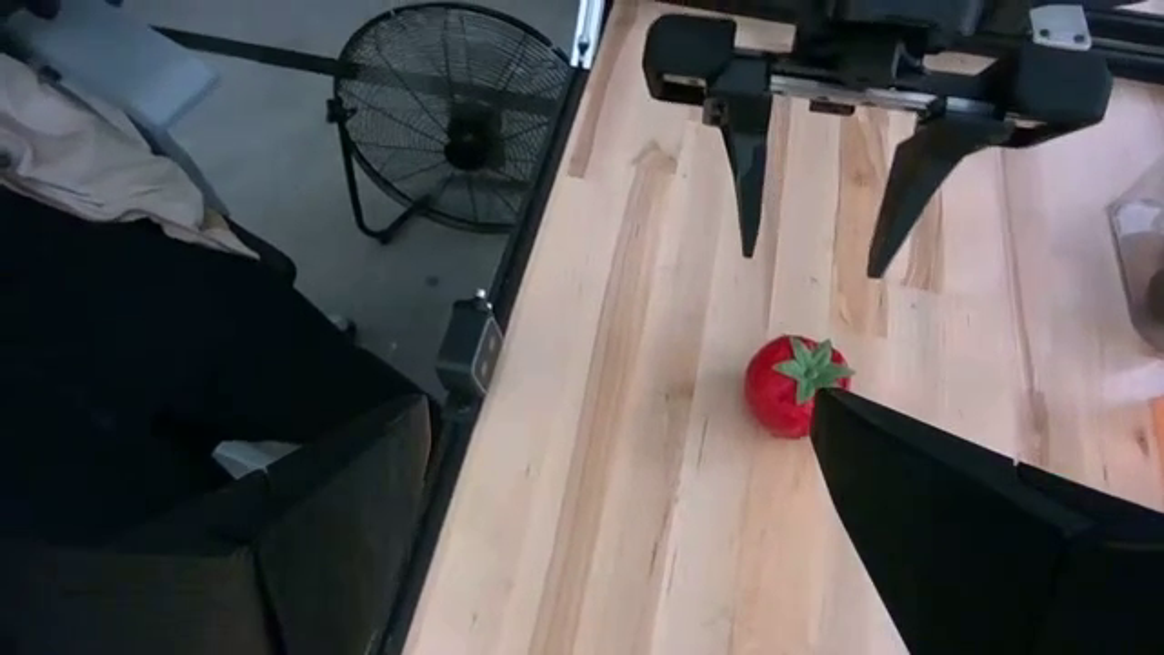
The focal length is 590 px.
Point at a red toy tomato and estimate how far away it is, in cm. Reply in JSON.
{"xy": [797, 366], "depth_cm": 35.8}
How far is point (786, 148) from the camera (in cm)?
51.3
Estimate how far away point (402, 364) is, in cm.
133.4
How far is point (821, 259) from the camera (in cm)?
46.3
